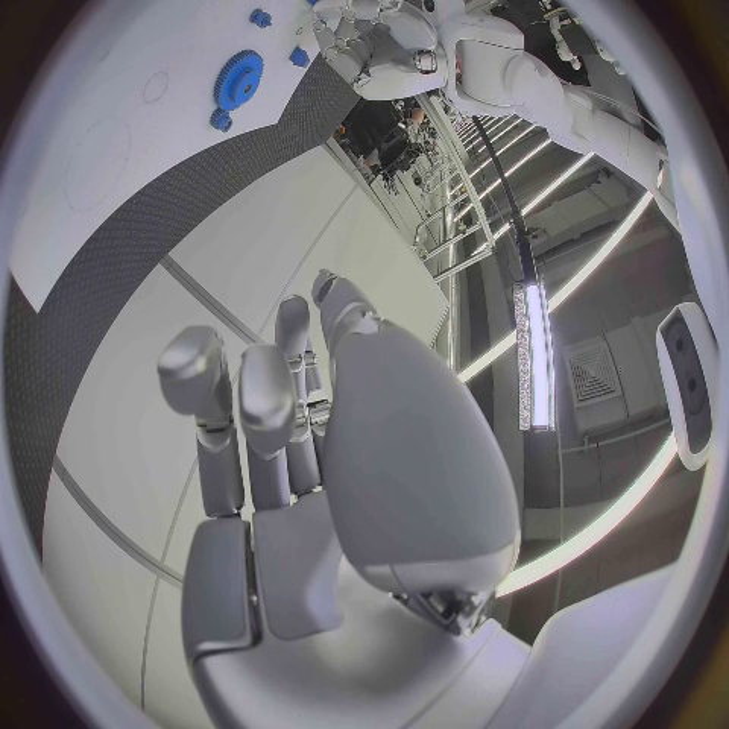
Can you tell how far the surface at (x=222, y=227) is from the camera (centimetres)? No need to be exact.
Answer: 80
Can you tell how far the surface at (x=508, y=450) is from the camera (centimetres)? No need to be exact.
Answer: 181
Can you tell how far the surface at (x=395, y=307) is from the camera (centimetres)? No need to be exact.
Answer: 136
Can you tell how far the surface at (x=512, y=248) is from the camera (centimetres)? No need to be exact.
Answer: 224
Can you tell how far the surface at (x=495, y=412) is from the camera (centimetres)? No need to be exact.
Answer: 209
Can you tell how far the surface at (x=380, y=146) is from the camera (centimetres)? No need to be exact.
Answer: 131
